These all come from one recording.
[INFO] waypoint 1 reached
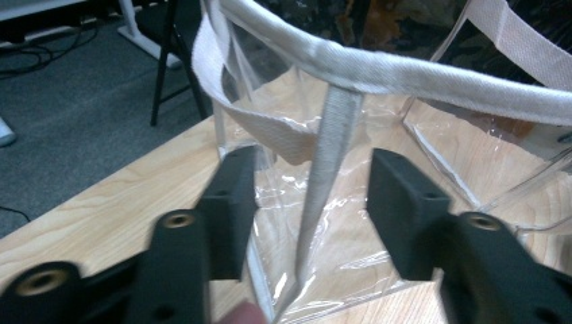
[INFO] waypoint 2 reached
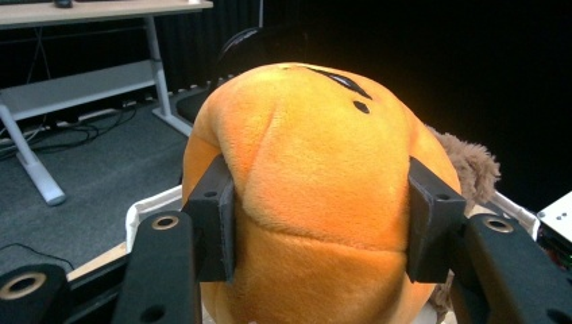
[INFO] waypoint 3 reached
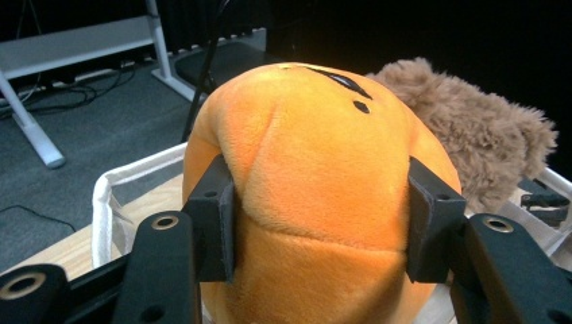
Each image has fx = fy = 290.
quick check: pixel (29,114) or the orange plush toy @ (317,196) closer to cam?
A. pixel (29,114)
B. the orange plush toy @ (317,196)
B
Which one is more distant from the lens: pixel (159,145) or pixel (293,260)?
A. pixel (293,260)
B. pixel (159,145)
B
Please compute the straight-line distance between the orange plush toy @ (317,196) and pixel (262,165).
0.6 in
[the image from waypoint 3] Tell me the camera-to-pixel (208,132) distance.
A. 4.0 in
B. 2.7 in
A
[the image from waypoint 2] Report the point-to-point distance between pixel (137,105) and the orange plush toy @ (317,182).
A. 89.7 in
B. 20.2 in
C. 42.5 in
A
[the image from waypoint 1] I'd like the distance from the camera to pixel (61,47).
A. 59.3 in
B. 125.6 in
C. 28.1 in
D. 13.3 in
A
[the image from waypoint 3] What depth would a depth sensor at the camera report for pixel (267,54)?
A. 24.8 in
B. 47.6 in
B
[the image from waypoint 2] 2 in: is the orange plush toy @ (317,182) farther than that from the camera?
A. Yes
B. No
A
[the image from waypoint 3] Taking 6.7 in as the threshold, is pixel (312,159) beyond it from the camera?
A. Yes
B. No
B
